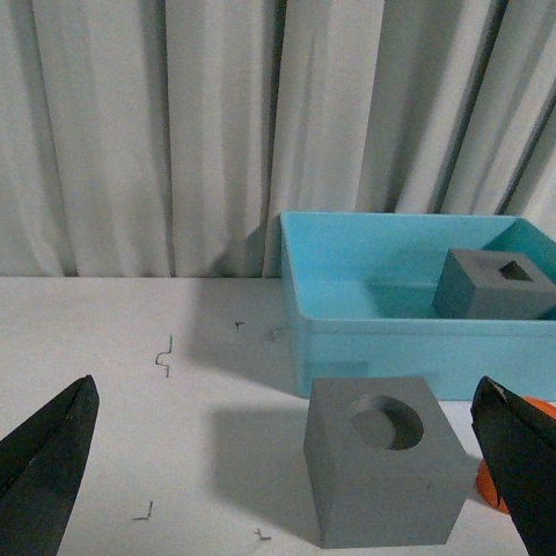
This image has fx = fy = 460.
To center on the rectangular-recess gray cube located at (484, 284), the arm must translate right.
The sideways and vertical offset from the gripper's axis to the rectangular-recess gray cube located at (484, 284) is 0.248 m to the right and 0.165 m down.
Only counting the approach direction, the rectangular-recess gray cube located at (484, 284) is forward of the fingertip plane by 0.329 m.
